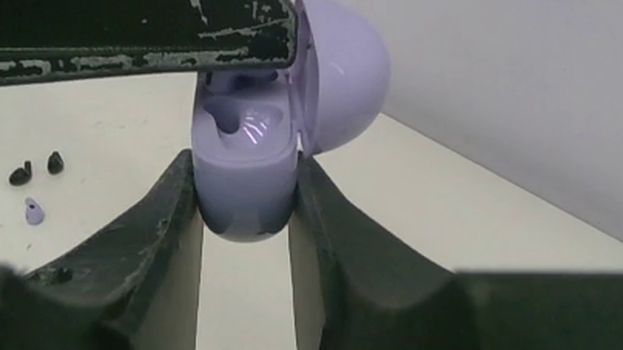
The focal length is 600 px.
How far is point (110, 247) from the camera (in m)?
0.09
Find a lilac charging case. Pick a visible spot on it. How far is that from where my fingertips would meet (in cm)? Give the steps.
Where the fingertips would meet: pixel (247, 164), depth ≈ 14.9 cm
Lilac charging case: pixel (253, 116), depth ≈ 12.0 cm
Forward = object depth − fingertip depth = 12.0 − 14.9 = -2.9 cm
Right of the fingertips ≈ 0.1 cm
Down from the fingertips ≈ -1.3 cm
Total distance = √(forward² + right² + down²) = √((-2.9)² + 0.1² + (-1.3)²) = 3.2 cm
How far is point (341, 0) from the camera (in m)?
0.75
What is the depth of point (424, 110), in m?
0.71
